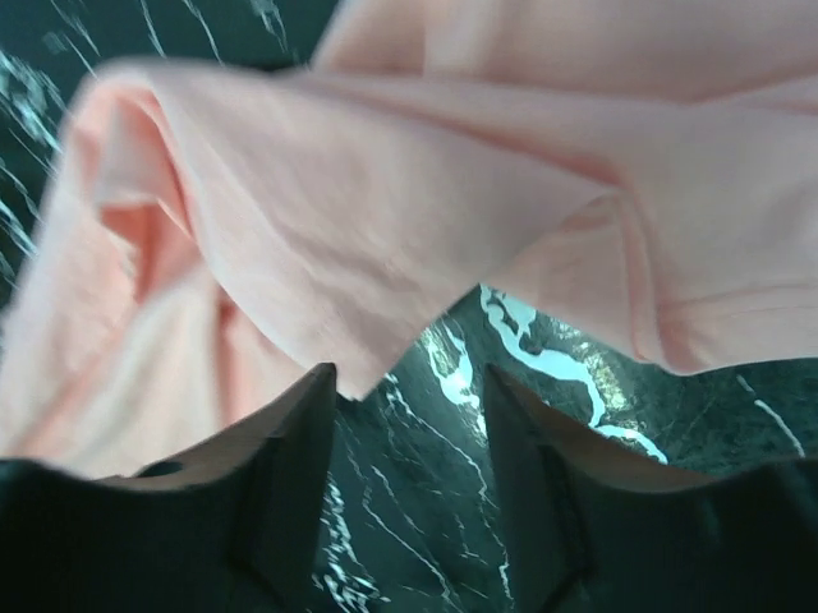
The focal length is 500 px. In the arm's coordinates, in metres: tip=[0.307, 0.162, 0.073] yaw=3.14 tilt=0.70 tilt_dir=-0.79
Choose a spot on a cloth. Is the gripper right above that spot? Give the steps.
Cloth: at (603, 160)
Spot straight below the gripper: (488, 309)
Offset right in the picture ≈ 0.037 m
Offset up in the picture ≈ 0.058 m
Picture right, in the arm's axes = (cos(yaw), sin(yaw)) = (cos(3.14), sin(3.14)) = (-1.000, 0.002)
Picture up, in the arm's axes = (-sin(yaw), cos(yaw)) = (-0.002, -1.000)
Move = offset right × picture right + offset up × picture up = 0.037 × (-1.000, 0.002) + 0.058 × (-0.002, -1.000) = (-0.037, -0.058) m
New position = tip + move = (0.307, 0.162) + (-0.037, -0.058) = (0.270, 0.104) m
Length of the move = √((-0.037)² + (-0.058)²) = 0.069 m
Lined up (within 0.02 m)? 0.069 ≥ 0.02, so no
